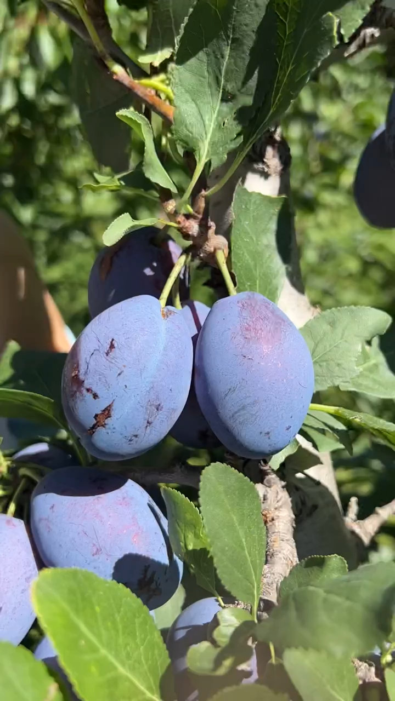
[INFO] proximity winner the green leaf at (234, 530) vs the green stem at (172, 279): The green leaf.
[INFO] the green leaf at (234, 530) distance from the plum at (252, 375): 0.051 m.
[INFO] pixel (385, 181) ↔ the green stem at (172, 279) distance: 0.128 m.
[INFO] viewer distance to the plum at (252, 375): 0.302 m.
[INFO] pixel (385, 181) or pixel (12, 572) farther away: Pixel (385, 181).
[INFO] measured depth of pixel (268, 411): 0.302 m.
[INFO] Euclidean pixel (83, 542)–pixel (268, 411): 0.071 m.
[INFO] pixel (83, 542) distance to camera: 0.314 m.
